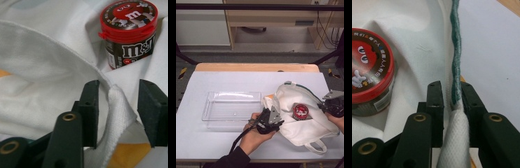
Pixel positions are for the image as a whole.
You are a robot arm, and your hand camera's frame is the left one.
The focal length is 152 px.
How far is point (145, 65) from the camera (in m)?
0.18
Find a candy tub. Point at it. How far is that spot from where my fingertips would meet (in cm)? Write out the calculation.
Where the fingertips would meet: at (116, 93), depth ≈ 11.4 cm
Candy tub: at (128, 31), depth ≈ 15.2 cm
Ahead = object depth − fingertip depth = 15.2 − 11.4 = 3.8 cm
Right of the fingertips ≈ 1.6 cm
Down from the fingertips ≈ -6.0 cm
Total distance = √(ahead² + right² + down²) = √(3.8² + 1.6² + (-6.0)²) = 7.3 cm
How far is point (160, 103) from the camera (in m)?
0.07
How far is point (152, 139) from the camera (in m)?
0.08
